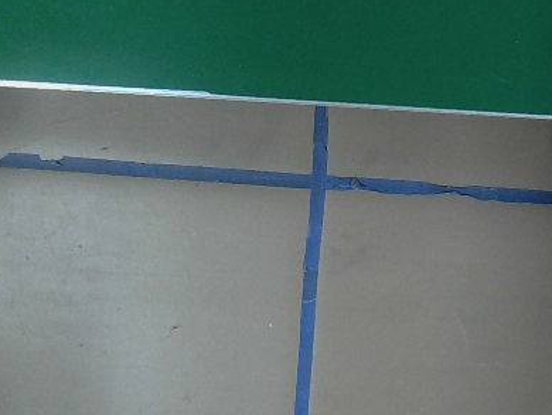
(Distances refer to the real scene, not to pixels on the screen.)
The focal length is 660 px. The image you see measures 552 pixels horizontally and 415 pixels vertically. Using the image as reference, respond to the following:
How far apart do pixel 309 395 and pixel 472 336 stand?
0.412ft

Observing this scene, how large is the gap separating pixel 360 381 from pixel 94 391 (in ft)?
0.629

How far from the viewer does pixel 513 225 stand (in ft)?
1.477

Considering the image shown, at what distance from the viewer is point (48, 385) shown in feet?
1.575

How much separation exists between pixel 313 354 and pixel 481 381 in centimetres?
12.5

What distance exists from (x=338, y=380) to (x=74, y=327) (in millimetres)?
192

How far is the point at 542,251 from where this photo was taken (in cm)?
45.1

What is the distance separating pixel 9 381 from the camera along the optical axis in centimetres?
48.0

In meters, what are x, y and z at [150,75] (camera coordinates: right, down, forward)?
(-0.070, -0.074, 0.382)

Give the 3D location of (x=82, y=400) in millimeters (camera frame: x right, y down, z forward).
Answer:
(-139, 139, 481)

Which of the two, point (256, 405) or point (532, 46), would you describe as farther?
point (256, 405)

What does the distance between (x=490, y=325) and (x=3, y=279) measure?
0.345 m

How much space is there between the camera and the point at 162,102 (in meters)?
0.456

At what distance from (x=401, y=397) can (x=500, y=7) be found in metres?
0.273

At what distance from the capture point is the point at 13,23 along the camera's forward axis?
38.5 centimetres

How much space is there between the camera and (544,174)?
0.445 metres

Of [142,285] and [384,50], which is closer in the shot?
[384,50]

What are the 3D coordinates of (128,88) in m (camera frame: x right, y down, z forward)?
(-0.083, -0.067, 0.383)

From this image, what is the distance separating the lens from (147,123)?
1.502ft

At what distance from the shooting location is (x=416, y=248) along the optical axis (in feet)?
1.496

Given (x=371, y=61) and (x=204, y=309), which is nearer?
(x=371, y=61)
